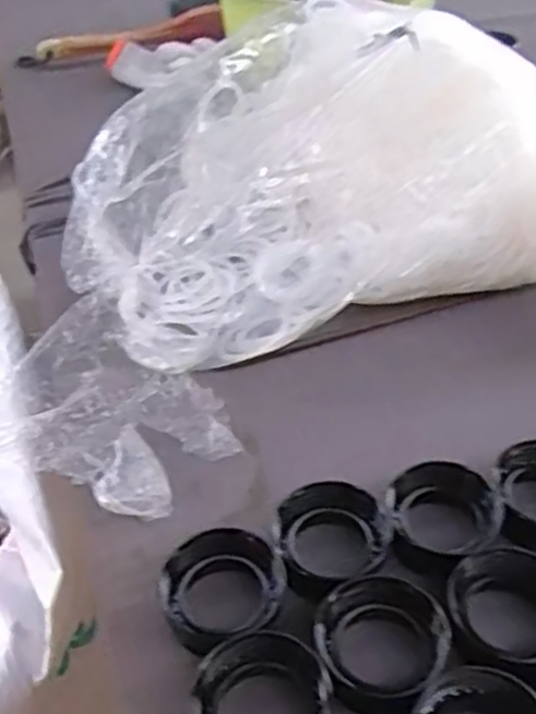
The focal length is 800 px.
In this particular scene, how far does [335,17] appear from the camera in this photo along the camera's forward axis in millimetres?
654

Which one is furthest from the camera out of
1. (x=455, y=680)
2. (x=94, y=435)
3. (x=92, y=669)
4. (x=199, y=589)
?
(x=92, y=669)

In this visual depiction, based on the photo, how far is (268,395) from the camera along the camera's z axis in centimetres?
57.3

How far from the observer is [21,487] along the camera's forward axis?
637mm

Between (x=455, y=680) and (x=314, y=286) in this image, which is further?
(x=314, y=286)

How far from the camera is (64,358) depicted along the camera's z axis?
57.6 cm

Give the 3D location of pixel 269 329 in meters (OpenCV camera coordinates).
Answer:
(0.001, -0.021, 0.608)

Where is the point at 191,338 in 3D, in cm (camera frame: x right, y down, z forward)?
(-5.8, -1.4, 61.2)

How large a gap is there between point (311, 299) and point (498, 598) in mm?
265

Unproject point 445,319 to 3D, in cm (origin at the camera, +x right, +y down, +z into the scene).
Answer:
(14.2, -3.0, 62.7)

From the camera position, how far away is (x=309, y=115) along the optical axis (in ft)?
1.79

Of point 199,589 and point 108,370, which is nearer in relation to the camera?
point 199,589

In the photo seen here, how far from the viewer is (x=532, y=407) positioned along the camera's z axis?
1.907 feet

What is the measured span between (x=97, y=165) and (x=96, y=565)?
279 millimetres

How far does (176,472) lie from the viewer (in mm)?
518

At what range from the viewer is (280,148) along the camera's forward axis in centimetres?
54.5

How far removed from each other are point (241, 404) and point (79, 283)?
0.14 m

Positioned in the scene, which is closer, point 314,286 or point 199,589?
point 199,589

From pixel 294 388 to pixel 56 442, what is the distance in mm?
169

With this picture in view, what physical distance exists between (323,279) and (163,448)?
181 mm

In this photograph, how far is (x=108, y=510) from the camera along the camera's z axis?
47.8 centimetres

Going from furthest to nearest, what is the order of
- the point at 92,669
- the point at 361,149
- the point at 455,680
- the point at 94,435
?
the point at 92,669 → the point at 361,149 → the point at 94,435 → the point at 455,680

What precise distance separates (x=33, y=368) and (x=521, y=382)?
358mm
